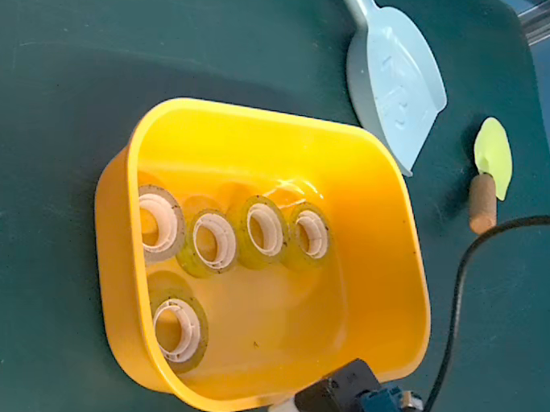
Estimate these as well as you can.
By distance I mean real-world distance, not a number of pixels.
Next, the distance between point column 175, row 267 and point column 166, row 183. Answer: approx. 2.1 in
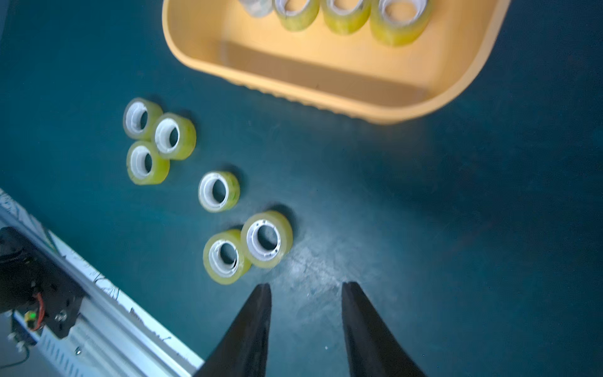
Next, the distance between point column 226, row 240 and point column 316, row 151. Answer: approx. 4.9 in
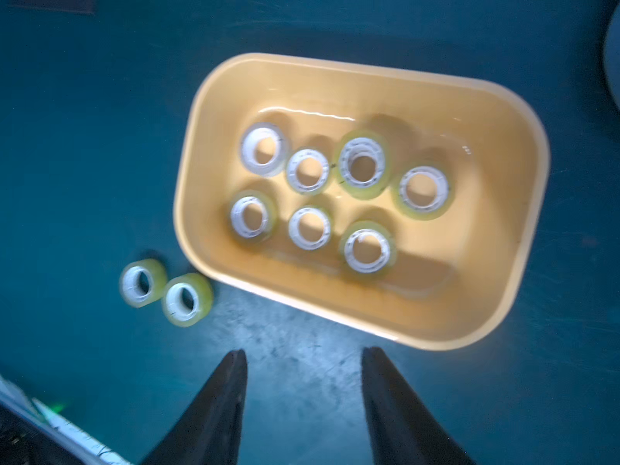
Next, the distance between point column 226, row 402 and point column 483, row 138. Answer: approx. 8.8 in
